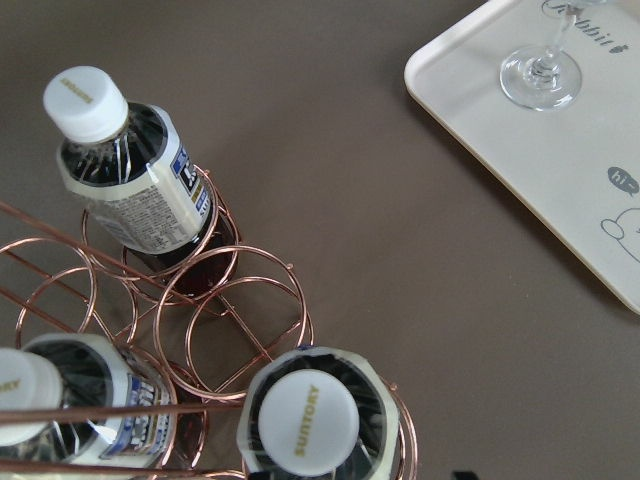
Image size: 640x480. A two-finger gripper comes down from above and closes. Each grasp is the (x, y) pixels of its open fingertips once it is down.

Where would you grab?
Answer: [[60, 203], [170, 85]]

